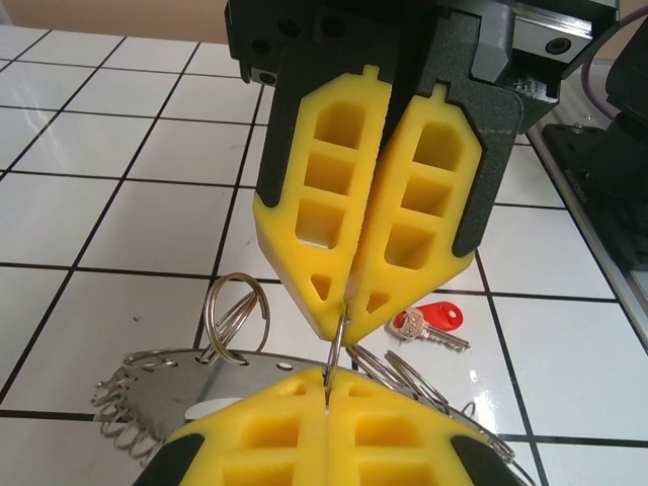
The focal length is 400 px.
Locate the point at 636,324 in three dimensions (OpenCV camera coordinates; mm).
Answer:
(223, 56, 281)

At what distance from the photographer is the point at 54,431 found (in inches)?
8.35

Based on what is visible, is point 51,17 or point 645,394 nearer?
point 645,394

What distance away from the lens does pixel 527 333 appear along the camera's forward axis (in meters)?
0.272

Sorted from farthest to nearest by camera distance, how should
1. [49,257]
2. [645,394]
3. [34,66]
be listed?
1. [34,66]
2. [49,257]
3. [645,394]

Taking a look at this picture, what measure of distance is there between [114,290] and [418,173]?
248 millimetres

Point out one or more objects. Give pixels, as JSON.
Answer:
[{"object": "keyring", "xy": [150, 363]}]

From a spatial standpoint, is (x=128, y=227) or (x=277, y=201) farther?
(x=128, y=227)

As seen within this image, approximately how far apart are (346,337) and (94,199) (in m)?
0.309

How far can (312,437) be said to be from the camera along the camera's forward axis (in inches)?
2.52

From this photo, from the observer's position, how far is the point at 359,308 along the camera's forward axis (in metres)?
0.095

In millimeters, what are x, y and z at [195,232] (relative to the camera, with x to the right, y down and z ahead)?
(-99, -10, 313)

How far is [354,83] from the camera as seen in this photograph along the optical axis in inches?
3.57

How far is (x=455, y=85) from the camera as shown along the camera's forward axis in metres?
0.092

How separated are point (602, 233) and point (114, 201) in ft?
1.353

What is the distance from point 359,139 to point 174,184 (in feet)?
0.957

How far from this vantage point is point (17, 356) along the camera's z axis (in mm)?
238

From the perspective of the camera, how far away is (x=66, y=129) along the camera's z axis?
1.285ft
